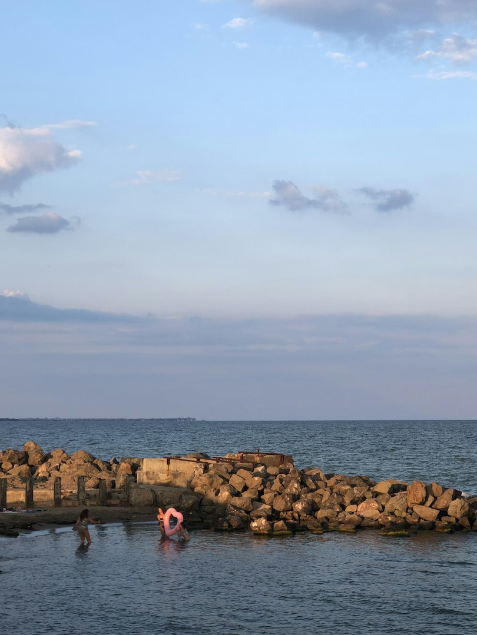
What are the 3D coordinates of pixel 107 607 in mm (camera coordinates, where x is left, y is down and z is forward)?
(3770, 8365, 22391)

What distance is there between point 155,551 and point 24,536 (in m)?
6.81

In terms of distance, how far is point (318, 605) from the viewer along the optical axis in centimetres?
2281

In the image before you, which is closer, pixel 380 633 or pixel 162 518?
pixel 380 633

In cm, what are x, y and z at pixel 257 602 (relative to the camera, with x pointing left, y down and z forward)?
(-55, 853, 2313)

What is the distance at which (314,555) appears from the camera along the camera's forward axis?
30548mm

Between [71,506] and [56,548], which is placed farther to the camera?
[71,506]

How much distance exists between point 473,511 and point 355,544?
847cm

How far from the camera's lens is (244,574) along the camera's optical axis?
88.6 feet

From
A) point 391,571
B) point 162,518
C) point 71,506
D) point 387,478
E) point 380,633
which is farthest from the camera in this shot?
point 387,478

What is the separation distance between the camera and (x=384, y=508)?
38.7m

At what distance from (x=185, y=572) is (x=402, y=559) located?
28.0 ft

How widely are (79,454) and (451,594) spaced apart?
111 ft

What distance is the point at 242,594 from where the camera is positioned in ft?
79.2

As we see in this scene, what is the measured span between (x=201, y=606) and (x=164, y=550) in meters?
9.10

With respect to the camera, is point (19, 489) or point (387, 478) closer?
point (19, 489)

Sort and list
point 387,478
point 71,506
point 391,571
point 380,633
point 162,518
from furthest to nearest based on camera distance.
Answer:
1. point 387,478
2. point 71,506
3. point 162,518
4. point 391,571
5. point 380,633

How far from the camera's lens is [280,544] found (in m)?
33.2

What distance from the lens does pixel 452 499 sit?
39022 mm

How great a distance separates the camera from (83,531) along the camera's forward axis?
105ft

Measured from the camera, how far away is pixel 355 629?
2030cm

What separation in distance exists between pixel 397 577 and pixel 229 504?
14.1 m

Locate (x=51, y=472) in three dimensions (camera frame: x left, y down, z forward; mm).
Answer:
(11795, 9810, 49505)
